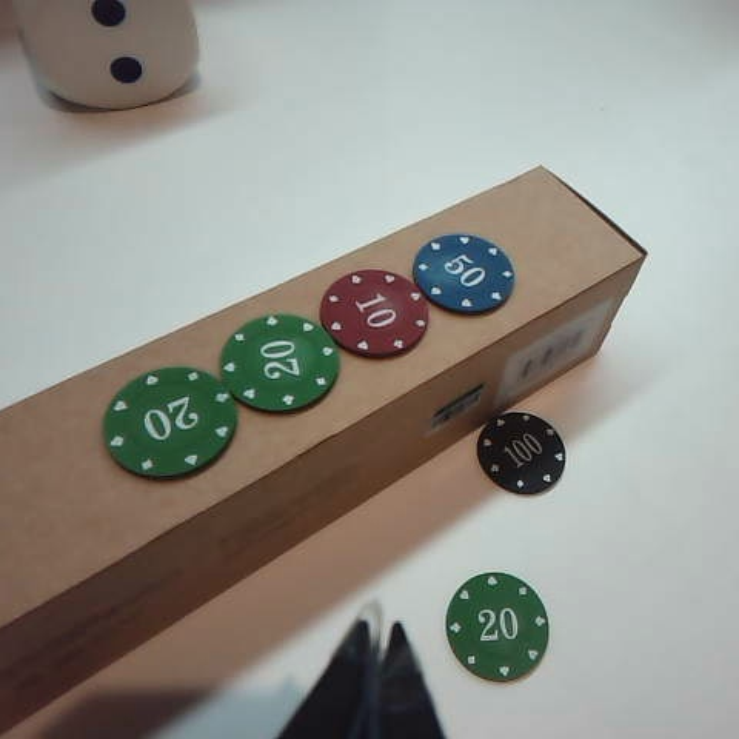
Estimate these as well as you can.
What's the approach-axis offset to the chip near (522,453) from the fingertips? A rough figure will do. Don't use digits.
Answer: eighteen centimetres
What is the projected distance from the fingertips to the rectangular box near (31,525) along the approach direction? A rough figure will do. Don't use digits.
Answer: eight centimetres
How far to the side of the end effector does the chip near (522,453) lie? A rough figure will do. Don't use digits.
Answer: right by four centimetres
